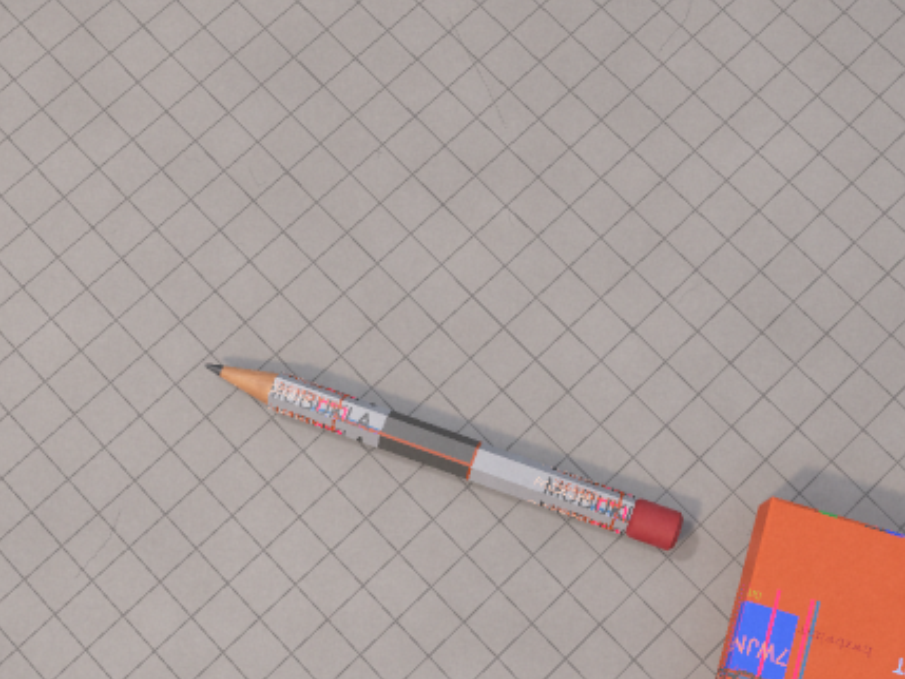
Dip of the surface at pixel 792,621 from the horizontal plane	0 degrees
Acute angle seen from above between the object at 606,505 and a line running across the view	20 degrees
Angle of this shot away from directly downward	15 degrees
